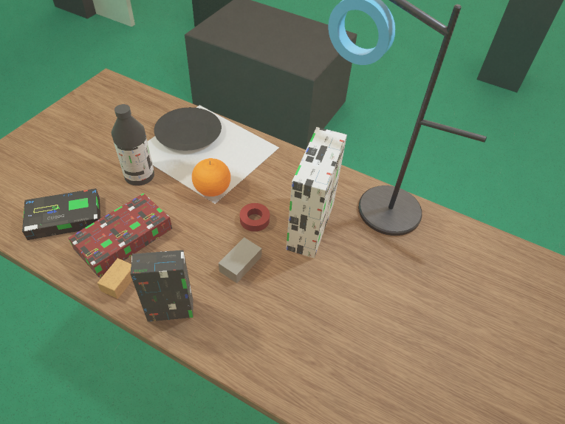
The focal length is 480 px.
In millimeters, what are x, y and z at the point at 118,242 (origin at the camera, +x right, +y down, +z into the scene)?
(-314, 59, 913)

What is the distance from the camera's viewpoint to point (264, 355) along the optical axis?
32.27 inches

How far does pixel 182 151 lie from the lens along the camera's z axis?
113.9 centimetres

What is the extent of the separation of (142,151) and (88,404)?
38.47 inches

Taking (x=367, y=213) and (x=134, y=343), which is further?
(x=134, y=343)

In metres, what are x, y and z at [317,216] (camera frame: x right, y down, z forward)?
(0.064, 0.009, 0.859)

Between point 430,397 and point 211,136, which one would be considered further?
point 211,136

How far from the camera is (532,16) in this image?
2.469m

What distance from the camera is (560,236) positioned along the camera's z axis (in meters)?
2.083

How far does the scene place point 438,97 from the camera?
2.709 m

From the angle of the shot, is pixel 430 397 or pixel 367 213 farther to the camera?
pixel 367 213

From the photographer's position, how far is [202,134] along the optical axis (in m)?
1.174

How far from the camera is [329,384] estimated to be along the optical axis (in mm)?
792

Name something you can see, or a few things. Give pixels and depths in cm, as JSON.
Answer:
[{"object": "box", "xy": [162, 284], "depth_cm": 76.5}]

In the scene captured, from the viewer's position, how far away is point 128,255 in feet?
3.059

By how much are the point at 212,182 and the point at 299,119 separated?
1.327 meters

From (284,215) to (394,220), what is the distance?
0.765 feet

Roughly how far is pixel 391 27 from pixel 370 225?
16.00 inches
